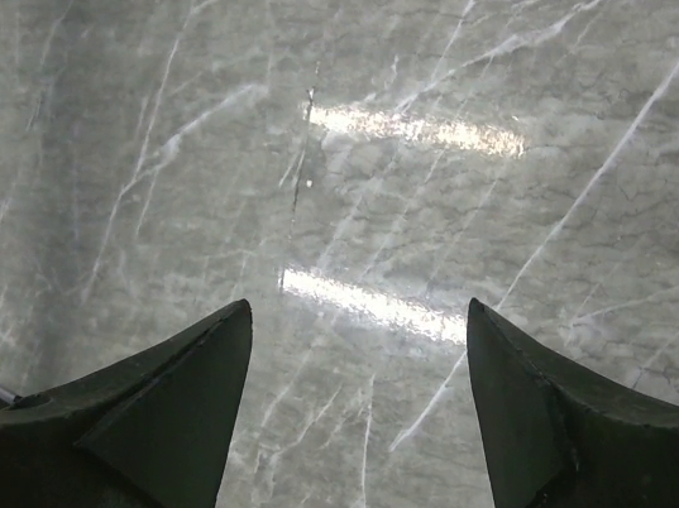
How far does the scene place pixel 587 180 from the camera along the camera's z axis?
240 mm

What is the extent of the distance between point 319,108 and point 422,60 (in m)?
0.07

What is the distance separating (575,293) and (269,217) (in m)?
0.20

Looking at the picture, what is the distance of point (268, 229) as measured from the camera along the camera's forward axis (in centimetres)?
33.7

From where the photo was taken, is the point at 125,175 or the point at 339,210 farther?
the point at 125,175

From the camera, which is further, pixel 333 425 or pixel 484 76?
pixel 333 425

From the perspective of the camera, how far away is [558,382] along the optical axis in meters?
0.08

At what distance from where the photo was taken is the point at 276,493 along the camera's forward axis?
1.151 ft

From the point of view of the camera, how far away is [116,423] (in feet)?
0.25

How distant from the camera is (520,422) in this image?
0.294 feet

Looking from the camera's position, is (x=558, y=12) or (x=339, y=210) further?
(x=339, y=210)

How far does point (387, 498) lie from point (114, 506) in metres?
0.27

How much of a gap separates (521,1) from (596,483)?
0.26 meters

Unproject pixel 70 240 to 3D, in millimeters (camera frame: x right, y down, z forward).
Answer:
(-230, -11, 440)

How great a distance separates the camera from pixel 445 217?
10.92 inches

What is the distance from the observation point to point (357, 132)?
0.30m

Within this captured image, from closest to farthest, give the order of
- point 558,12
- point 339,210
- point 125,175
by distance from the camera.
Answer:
1. point 558,12
2. point 339,210
3. point 125,175

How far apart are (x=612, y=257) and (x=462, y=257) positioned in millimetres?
77

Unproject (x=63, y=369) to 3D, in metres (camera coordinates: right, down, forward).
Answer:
(-0.245, 0.103, 0.457)

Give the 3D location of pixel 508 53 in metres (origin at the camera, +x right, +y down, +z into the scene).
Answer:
(0.089, -0.105, 0.254)

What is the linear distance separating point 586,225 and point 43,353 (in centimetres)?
46.8

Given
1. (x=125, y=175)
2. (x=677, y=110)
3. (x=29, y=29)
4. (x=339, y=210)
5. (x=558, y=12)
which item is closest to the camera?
(x=677, y=110)

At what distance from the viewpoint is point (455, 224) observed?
275 mm
